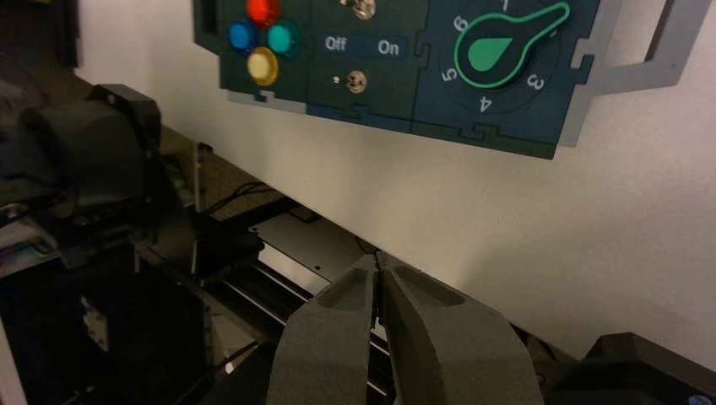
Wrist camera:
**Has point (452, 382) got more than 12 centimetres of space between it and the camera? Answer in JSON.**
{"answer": false}

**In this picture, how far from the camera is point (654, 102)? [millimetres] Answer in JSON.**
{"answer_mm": 262}

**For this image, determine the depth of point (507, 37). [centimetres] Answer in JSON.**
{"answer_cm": 20.5}

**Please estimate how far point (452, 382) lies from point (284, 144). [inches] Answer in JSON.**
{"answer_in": 16.2}

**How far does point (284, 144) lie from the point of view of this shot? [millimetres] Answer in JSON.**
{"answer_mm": 452}

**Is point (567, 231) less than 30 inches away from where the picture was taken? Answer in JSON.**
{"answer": true}

